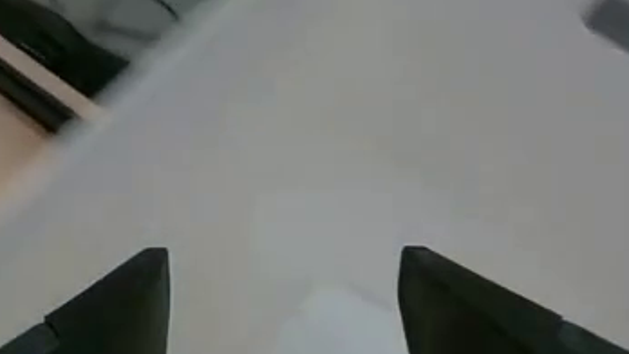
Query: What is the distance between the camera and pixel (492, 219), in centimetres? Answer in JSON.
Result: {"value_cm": 41.1}
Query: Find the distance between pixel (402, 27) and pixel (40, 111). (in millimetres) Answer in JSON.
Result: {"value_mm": 299}
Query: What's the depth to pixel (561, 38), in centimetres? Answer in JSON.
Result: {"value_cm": 31.1}
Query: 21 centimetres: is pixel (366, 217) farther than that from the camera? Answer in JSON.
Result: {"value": true}
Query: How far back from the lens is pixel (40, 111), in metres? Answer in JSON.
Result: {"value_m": 0.456}
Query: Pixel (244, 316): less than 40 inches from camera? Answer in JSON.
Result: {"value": true}
